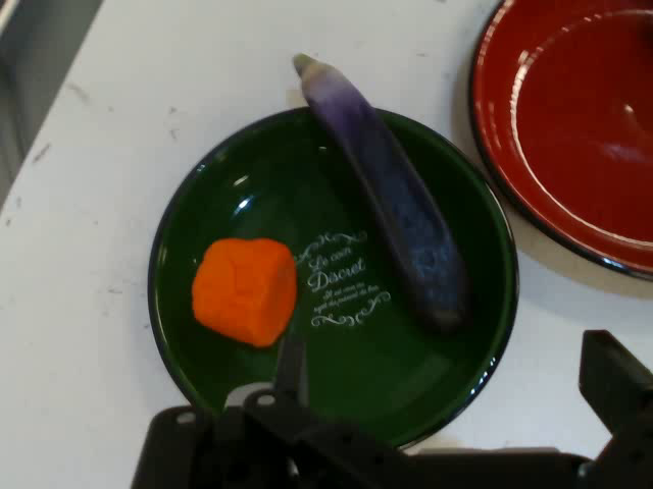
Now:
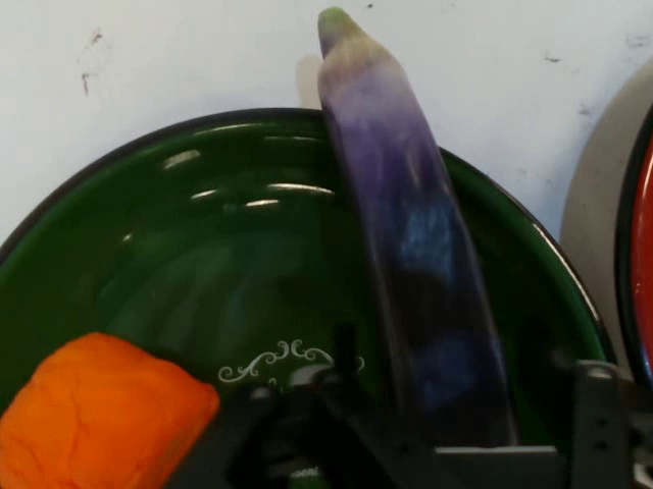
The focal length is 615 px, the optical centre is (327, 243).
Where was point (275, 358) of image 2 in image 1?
[318, 245]
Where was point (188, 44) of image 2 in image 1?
[223, 100]
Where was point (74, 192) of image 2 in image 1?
[193, 178]
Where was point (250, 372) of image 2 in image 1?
[306, 255]
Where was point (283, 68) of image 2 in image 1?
[278, 98]
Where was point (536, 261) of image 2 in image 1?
[435, 148]
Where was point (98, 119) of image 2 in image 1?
[185, 152]
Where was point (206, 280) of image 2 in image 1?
[268, 215]
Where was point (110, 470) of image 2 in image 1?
[255, 280]
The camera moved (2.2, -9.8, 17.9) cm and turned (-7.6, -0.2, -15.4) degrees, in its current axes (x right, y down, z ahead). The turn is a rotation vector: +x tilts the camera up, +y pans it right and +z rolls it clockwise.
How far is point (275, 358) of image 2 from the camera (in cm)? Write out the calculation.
Match in image 1: (318, 245)
Lens distortion: small
Without the rotation = (318, 245) rotated by (7.6, 0.2, 15.4) degrees = (331, 162)
Disparity in y = 162 − 358 = -196 px
Pixels from centre = 162 − 243 = -81 px
Depth = (focal length × move down − pixels from centre × move ahead) / disparity = (615 × (-9.8) − (-81) × 17.9) / (-196) = (-6027 − (-1449.9)) / (-196) = -4577.1 / (-196) = 23.4 cm
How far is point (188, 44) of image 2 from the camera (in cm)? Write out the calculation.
Match in image 1: (223, 100)
Lens distortion: small
Without the rotation = (223, 100) rotated by (7.6, 0.2, 15.4) degrees = (275, -12)
Disparity in x = 275 − 188 = 87 px
Pixels from centre = 275 − 327 = -52 px
Depth = (focal length × move right − pixels from centre × move ahead) / disparity = (615 × 2.2 − (-52) × 17.9) / 87 = (1353 − (-930.8)) / 87 = 2283.8 / 87 = 26.3 cm
